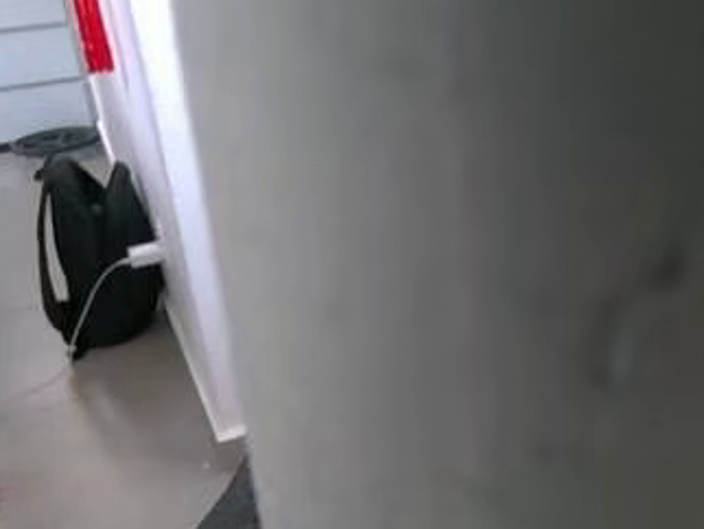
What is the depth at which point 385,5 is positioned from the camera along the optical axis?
4.2cm

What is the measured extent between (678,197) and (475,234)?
0.034ft

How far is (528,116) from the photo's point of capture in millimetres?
42

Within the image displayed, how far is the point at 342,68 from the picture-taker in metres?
0.045

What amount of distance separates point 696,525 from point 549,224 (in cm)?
2.1

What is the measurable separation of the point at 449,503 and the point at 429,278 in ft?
0.048

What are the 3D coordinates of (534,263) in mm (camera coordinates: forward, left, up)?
(45, -9, 0)

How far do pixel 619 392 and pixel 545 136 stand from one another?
0.015 meters

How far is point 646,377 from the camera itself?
0.046 meters

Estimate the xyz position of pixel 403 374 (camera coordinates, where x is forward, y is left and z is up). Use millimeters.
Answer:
(50, -3, -6)

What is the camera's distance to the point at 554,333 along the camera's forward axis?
0.046 meters

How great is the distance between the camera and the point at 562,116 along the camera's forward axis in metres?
0.041

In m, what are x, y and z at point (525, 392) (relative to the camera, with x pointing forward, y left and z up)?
(0.048, -0.010, -0.007)

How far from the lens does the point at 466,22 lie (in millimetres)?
41

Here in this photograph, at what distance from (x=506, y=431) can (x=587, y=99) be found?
1.9 cm

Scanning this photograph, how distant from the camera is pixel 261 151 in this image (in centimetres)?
5.0

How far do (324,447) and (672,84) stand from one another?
1.18 inches

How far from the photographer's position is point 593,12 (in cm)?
3.9
